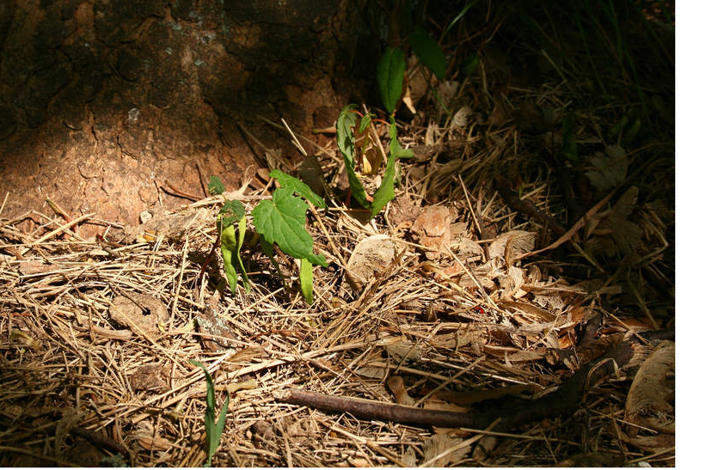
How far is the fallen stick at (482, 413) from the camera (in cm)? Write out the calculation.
Opposite edges: (278, 401), (634, 348)
Actual size ≈ 31.1 cm
Size in the image = √((634 − 278)² + (401 − 348)²) = 360 px
Focal length ≈ 950 px
Depth = focal length × actual size ÷ size in the image = 950 × 31.1 ÷ 360 = 82.1 cm
